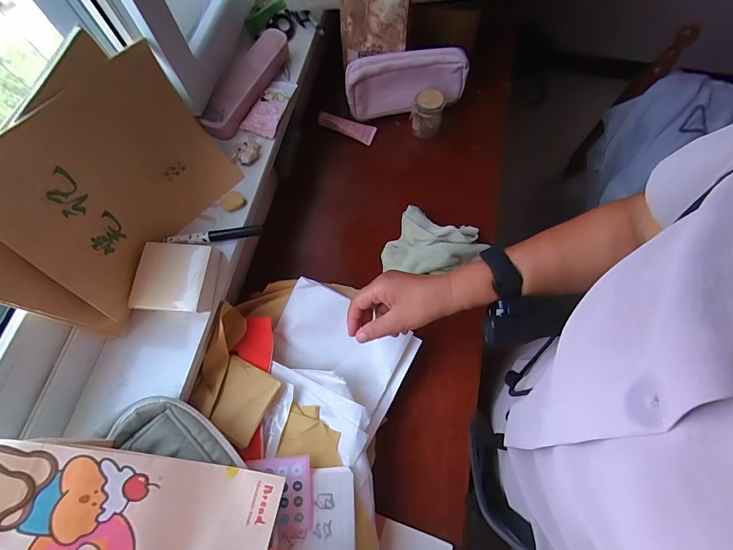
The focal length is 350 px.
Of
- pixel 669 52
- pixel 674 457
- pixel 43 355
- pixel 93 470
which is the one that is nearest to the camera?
pixel 674 457

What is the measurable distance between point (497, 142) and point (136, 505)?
57.11 inches

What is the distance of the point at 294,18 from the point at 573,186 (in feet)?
4.847

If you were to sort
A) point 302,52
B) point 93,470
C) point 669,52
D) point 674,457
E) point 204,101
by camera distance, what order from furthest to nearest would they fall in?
point 669,52 → point 302,52 → point 204,101 → point 93,470 → point 674,457

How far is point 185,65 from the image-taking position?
0.443 meters

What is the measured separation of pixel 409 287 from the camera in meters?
0.383

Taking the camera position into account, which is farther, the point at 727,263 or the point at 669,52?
the point at 669,52

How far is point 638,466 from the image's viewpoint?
0.594 ft

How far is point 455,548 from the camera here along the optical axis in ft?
1.433

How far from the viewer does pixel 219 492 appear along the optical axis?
0.346 meters

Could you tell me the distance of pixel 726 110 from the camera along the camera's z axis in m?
1.048

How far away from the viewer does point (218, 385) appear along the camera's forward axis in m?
0.439

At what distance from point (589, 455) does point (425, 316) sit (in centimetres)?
18.9

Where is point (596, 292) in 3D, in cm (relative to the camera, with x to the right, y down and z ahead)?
(15.8, 1.2, 24.3)

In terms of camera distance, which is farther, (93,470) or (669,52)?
(669,52)

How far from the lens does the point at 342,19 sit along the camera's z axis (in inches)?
22.56

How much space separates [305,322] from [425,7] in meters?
0.602

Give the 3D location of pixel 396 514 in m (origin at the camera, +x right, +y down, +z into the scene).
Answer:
(0.039, 0.310, 0.459)

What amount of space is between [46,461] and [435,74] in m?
0.732

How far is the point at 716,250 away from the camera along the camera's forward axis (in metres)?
0.186

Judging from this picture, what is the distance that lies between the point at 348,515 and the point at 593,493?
0.899ft

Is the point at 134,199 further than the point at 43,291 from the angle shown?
Yes

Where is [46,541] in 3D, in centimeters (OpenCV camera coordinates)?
(-26.2, 21.8, 29.1)
